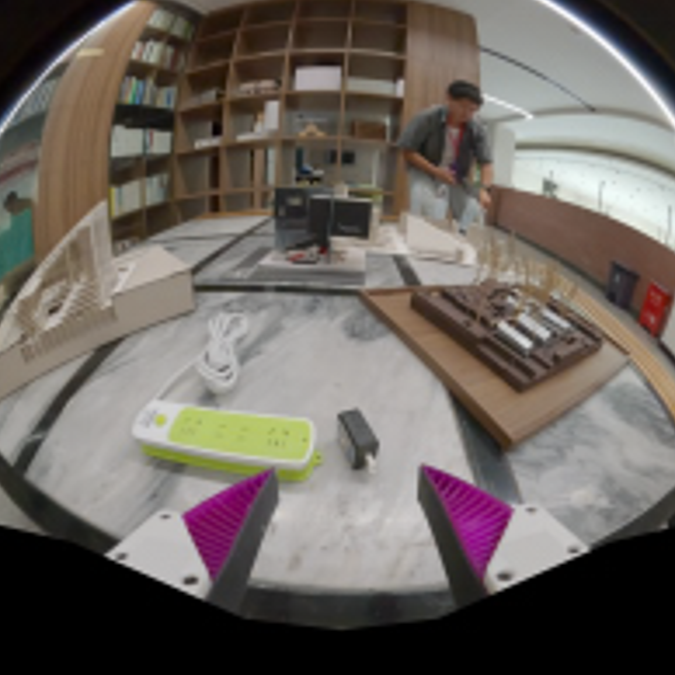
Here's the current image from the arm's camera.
Query: Of the two, the spot at pixel 335,332 and the spot at pixel 262,255, which is closest to the camera?
Result: The spot at pixel 335,332.
Query: Of the two, the spot at pixel 461,200 and the spot at pixel 520,461, which is closest to the camera?
Result: The spot at pixel 520,461.
Query: Check if the spot at pixel 419,513 is closer to camera than the spot at pixel 154,558. Return a boolean.
Result: False
Query: Tell me the distance from the viewpoint to the spot at pixel 370,422. (Unit: m)
Result: Approx. 0.338 m.
Query: Based on this photo, what's the distance between the spot at pixel 419,513 and the spot at pixel 262,255? (Unit: m)
Result: Approx. 0.835 m.
Query: need distance the spot at pixel 335,332 to the spot at pixel 520,461
(Unit: m)
Result: Approx. 0.347 m.
